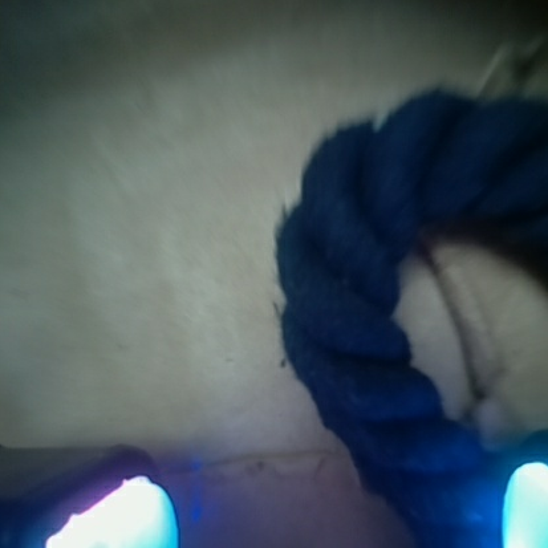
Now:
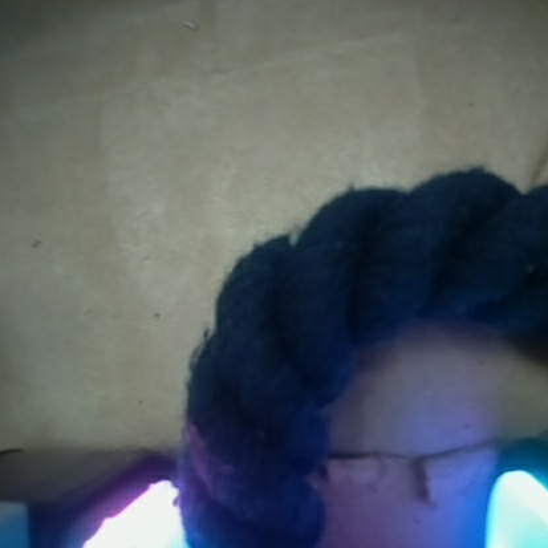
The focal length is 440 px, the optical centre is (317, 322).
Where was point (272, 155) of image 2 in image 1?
[208, 211]
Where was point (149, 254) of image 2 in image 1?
[112, 297]
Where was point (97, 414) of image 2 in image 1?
[77, 431]
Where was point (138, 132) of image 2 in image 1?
[98, 197]
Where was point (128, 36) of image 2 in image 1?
[84, 118]
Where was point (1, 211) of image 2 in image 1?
out of view
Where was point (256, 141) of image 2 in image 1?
[194, 200]
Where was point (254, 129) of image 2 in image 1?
[192, 191]
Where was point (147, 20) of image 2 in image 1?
[100, 104]
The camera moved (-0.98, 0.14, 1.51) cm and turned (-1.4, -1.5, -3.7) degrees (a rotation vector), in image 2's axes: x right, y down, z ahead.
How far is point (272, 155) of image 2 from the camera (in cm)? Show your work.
Match in image 1: (208, 211)
Lens distortion: small
With the camera's turn undone = (208, 211) rotated by (1.4, 1.5, 3.7) degrees = (227, 194)
Disparity in x = 227 - 272 = -45 px
Pixels from centre = 227 - 317 = -90 px
Depth = (focal length · move right - pixels from centre · move ahead) / disparity = (440 · (-0.98) - (-90) · 1.51) / (-45) = (-431.2 - (-135.9)) / (-45) = -295.3 / (-45) = 6.6 cm
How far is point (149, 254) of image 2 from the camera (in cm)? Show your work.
Match in image 1: (112, 297)
Lens distortion: small
With the camera's turn undone = (112, 297) rotated by (1.4, 1.5, 3.7) degrees = (128, 274)
Disparity in x = 128 - 149 = -21 px
Pixels from centre = 128 - 317 = -189 px
Depth = (focal length · move right - pixels from centre · move ahead) / disparity = (440 · (-0.98) - (-189) · 1.51) / (-21) = (-431.2 - (-285.39)) / (-21) = -145.81 / (-21) = 6.9 cm
